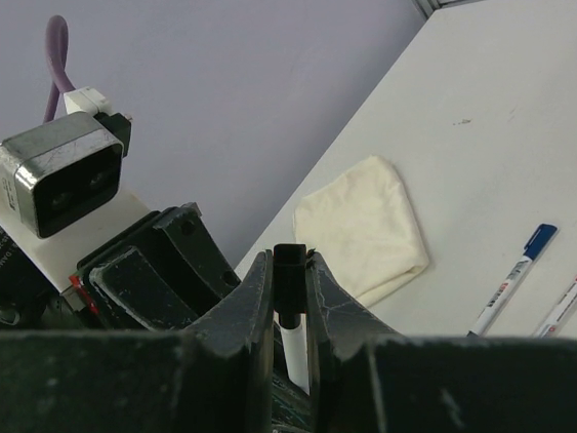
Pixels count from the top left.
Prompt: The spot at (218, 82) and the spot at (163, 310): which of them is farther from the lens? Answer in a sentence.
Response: Of the pair the spot at (218, 82) and the spot at (163, 310), the one farther out is the spot at (218, 82).

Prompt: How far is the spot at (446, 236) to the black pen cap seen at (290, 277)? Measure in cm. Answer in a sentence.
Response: The actual distance between the spot at (446, 236) and the black pen cap seen at (290, 277) is close to 38.7 centimeters.

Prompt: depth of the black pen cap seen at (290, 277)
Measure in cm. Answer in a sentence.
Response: The range from the camera to the black pen cap seen at (290, 277) is 13.8 centimeters.

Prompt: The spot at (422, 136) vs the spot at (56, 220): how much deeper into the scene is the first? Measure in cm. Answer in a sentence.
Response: The depth of the spot at (422, 136) minus the depth of the spot at (56, 220) comes out to 43.1 centimeters.

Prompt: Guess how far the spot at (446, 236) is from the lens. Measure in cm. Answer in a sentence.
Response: The distance between the lens and the spot at (446, 236) is 47.6 centimeters.

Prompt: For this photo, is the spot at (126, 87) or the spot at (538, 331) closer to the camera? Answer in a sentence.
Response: Between the spot at (126, 87) and the spot at (538, 331), the one more in the foreground is the spot at (538, 331).

